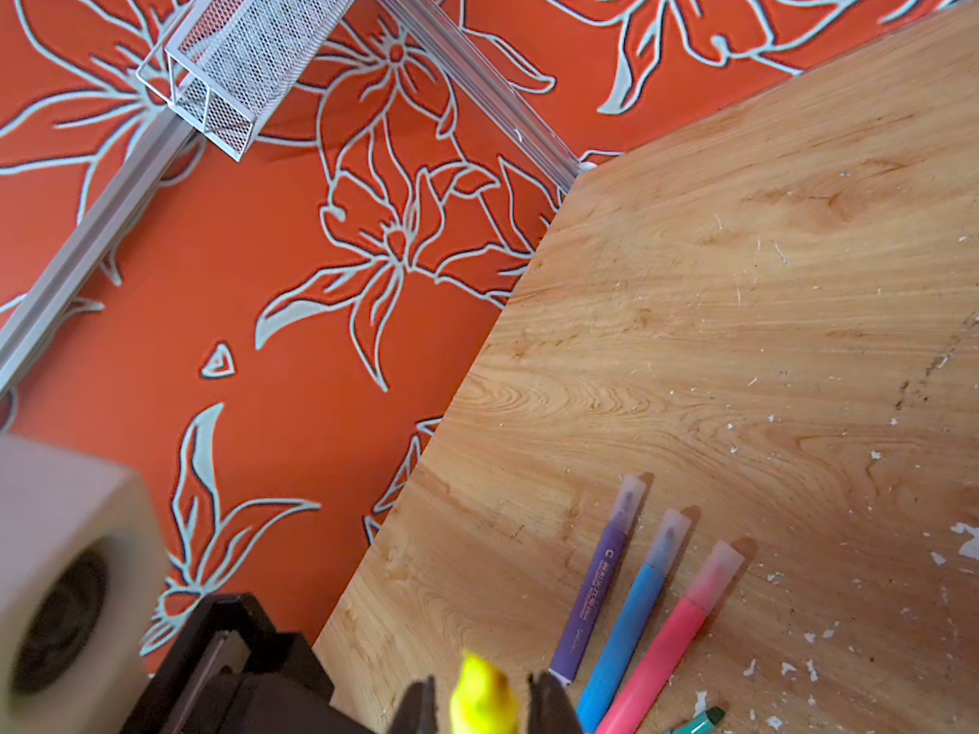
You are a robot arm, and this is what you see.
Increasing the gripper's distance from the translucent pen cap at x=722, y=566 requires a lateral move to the left.
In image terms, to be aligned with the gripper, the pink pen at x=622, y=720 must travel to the left.
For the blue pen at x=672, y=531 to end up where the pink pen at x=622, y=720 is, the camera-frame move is 4.0 cm left, 8.4 cm down and 4.0 cm back.
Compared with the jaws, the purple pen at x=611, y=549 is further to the right in the image.
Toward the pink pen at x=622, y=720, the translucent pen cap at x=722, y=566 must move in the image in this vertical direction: down.
